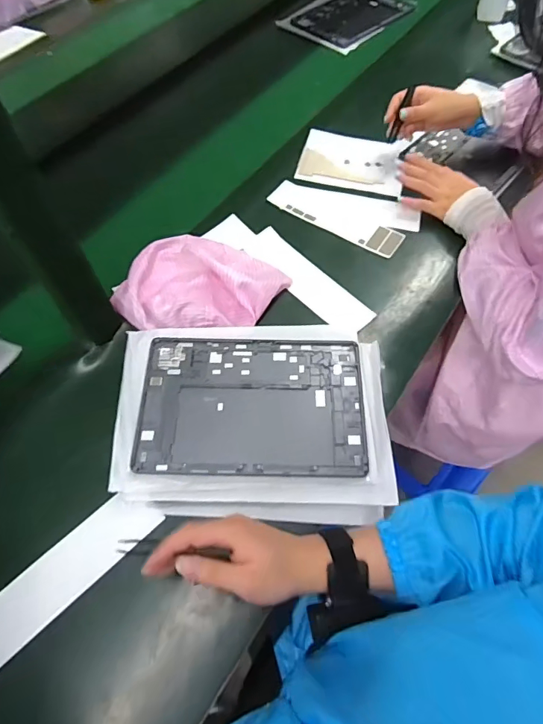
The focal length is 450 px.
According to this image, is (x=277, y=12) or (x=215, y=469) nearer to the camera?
(x=215, y=469)

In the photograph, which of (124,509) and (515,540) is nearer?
(515,540)

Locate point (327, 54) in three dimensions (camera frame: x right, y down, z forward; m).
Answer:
(0.121, -0.659, 0.945)

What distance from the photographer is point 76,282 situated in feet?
1.64

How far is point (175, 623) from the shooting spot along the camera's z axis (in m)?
0.45

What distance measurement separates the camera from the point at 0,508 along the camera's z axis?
0.51 meters

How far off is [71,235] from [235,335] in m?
0.21

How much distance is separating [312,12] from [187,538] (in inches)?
47.15

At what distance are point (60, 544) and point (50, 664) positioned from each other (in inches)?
4.18

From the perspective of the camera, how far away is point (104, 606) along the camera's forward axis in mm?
450

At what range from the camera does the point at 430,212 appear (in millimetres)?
687

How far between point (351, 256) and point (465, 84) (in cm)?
48.9

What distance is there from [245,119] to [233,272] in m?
0.40

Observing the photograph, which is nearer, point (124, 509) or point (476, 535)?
point (476, 535)

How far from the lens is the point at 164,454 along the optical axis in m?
0.49

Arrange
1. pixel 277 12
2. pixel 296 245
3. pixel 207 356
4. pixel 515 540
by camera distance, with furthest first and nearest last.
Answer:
pixel 277 12 → pixel 296 245 → pixel 207 356 → pixel 515 540

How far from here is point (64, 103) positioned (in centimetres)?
167.0

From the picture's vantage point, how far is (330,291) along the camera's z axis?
2.048ft

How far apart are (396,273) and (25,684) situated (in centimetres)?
62.9

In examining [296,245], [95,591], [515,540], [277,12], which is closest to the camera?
[515,540]

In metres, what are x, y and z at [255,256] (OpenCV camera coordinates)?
(-0.023, -0.156, 0.654)

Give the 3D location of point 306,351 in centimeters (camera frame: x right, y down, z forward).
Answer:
(4.3, -1.3, 55.4)

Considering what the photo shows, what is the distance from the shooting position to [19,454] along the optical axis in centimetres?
54.2
